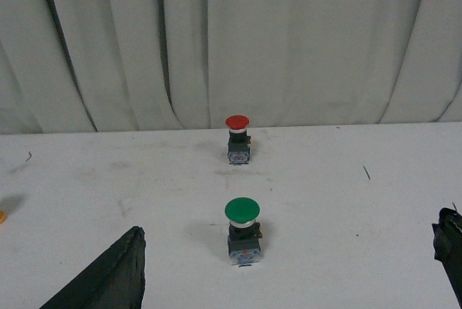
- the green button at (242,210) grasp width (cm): 3.8
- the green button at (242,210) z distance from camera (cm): 39.2
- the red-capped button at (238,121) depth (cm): 57.6
